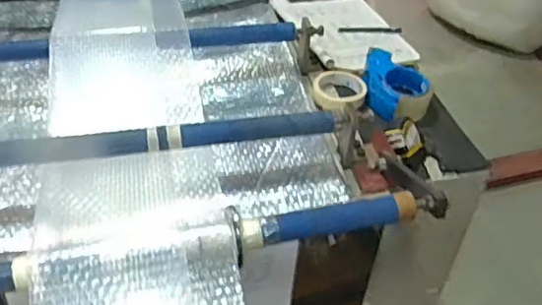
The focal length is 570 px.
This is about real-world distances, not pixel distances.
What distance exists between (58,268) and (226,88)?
49.6 centimetres

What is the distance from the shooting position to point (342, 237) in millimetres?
895

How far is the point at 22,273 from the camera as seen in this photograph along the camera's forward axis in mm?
630

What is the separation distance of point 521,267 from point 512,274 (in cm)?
3.7

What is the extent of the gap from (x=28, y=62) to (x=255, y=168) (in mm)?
534

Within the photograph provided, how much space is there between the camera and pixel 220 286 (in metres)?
0.631

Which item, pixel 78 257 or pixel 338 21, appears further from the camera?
pixel 338 21

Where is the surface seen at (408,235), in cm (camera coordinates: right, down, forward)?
(22.8, 13.8, 94.9)

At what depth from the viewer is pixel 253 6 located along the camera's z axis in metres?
1.266

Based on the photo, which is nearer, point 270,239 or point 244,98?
point 270,239

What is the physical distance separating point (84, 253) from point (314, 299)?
492mm

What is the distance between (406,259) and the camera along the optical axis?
1.018 m

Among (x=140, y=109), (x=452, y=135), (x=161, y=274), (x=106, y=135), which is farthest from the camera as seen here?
(x=452, y=135)

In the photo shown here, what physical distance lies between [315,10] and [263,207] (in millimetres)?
572

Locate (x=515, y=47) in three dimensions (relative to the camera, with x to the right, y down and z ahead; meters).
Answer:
(1.139, -0.488, 2.657)

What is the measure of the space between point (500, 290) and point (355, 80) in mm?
1175

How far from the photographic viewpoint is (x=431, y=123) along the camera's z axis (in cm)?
101.9

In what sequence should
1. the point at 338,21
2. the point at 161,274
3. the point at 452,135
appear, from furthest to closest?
the point at 338,21, the point at 452,135, the point at 161,274

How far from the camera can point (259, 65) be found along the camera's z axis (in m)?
1.091

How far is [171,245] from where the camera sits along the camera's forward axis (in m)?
0.652

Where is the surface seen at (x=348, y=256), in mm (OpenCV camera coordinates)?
(127, 170, 935)

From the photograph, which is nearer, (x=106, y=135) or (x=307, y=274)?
(x=106, y=135)

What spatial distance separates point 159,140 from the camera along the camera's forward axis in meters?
0.794
